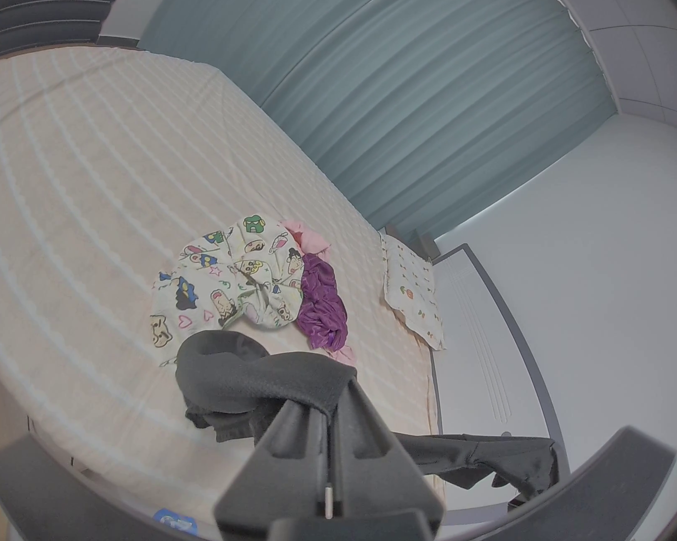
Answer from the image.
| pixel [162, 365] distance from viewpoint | 9.6in. |
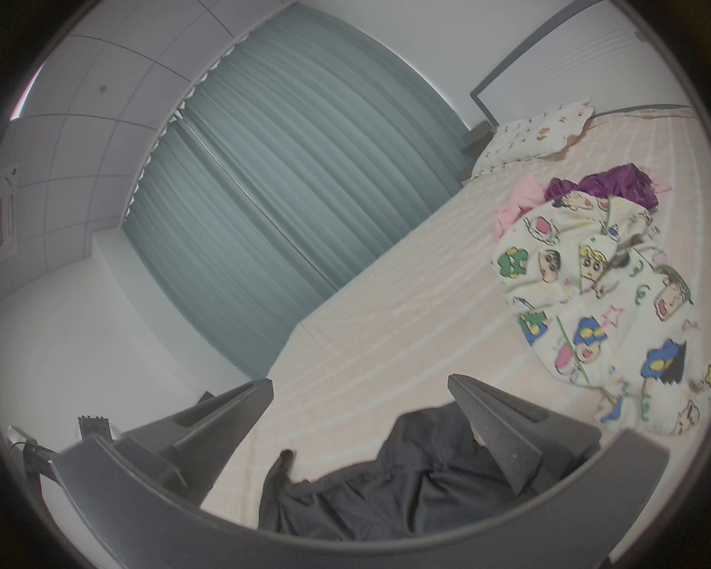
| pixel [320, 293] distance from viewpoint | 64.7in. |
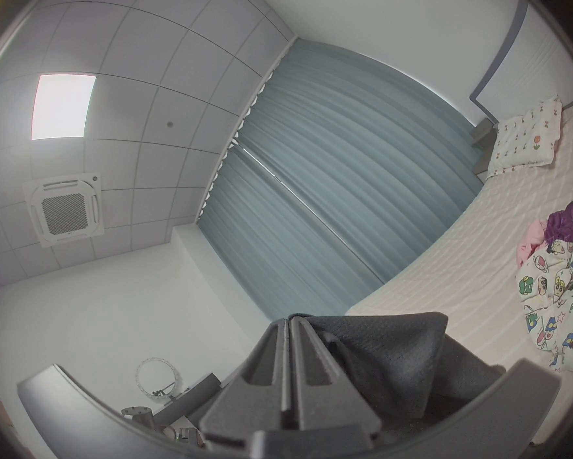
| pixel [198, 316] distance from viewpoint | 82.5in. |
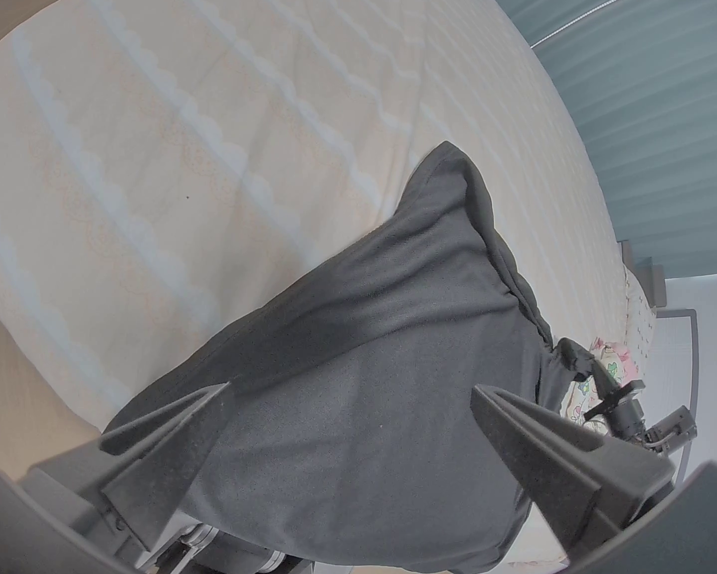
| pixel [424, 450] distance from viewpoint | 8.7in. |
